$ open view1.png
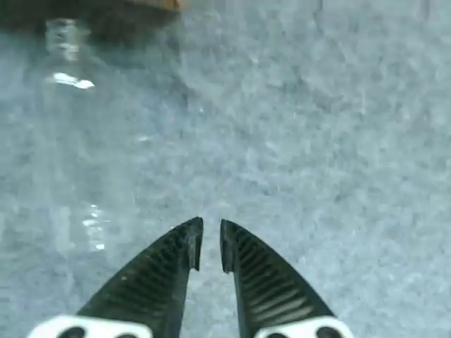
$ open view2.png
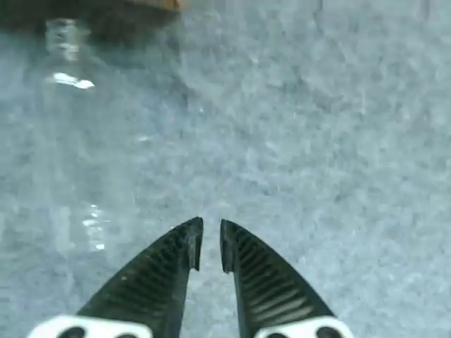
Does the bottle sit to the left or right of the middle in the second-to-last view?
left
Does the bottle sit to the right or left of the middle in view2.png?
left
